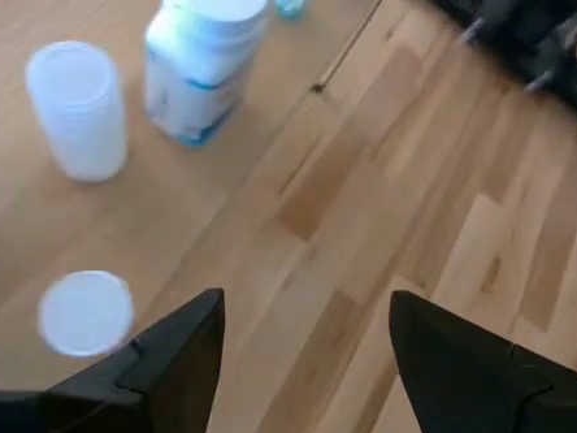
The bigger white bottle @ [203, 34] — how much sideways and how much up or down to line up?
4 cm left; 7 cm up

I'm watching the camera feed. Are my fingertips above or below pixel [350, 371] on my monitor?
above

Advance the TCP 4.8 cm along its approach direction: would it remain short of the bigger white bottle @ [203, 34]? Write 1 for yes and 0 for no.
1

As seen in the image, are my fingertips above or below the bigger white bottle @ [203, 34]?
below

